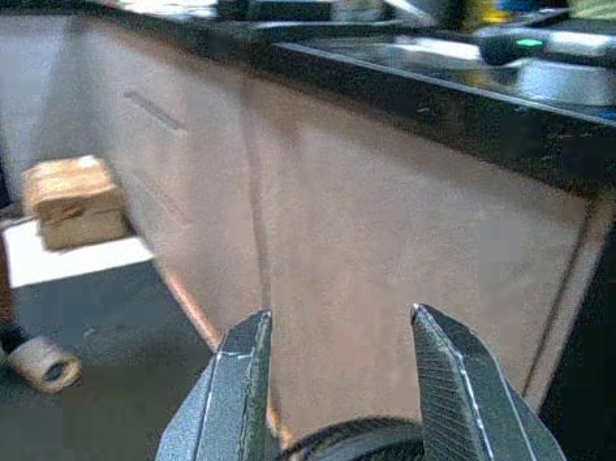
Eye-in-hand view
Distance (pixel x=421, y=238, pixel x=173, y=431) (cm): 54.8
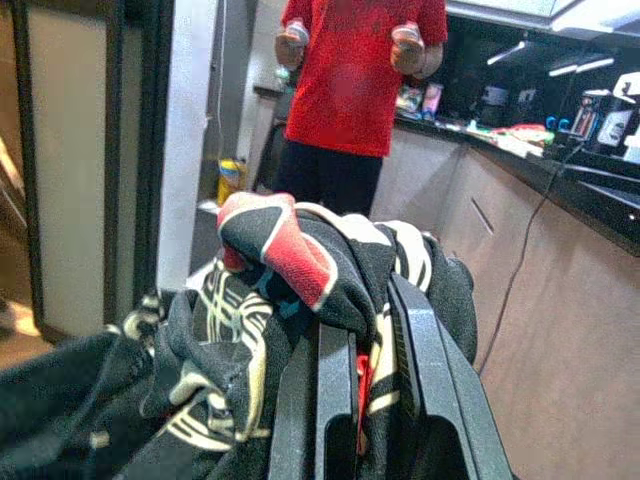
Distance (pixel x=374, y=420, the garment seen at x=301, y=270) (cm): 3.1
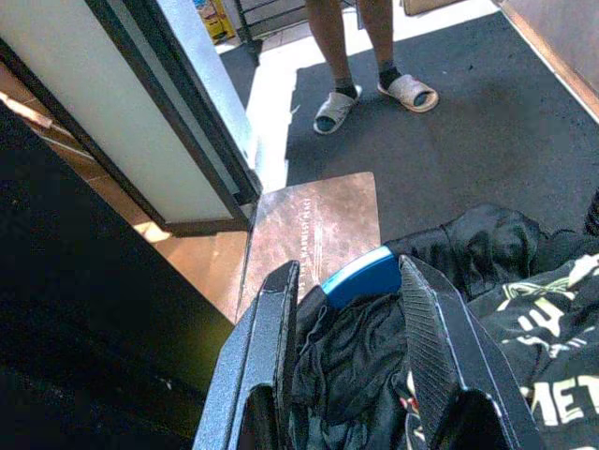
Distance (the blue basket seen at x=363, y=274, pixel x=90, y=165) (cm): 98.1
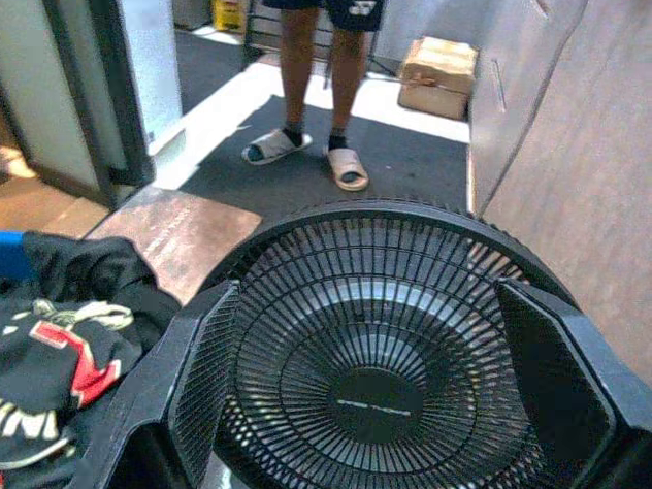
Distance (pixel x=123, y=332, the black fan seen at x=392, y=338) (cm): 19.3
